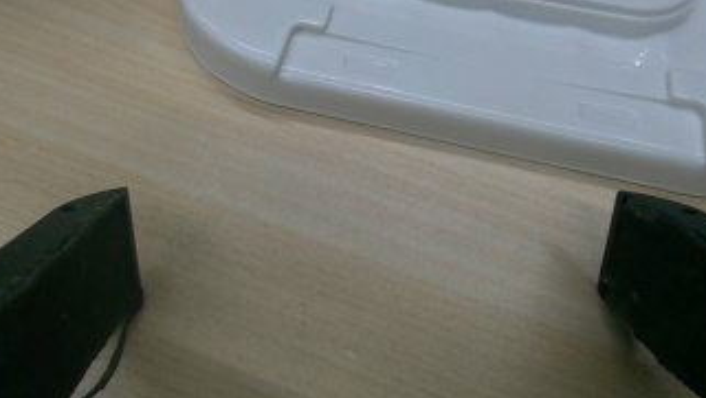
Give me the depth of the point at (487,247). Answer in a sentence.
Seen from the camera, the point at (487,247) lies at a depth of 10.4 centimetres.
Please compute the straight-line distance between the point at (685,220) and the point at (674,177). Answer in a sentence.
Going straight from the point at (685,220) to the point at (674,177) covers 4.2 centimetres.
Tell me the distance from the viewpoint to the point at (674,177). Answer in a sentence.
The camera sees the point at (674,177) at a depth of 10.9 centimetres.
what depth is the point at (467,58) at
Answer in a sentence.
From where the picture was taken, the point at (467,58) is about 11.4 centimetres away.
how far away is the point at (429,341) from the camera in this shot
Answer in a sentence.
Judging by eye, the point at (429,341) is 9.5 centimetres from the camera.
Is the point at (685,220) in front of the point at (159,133), as seen from the camera?
yep
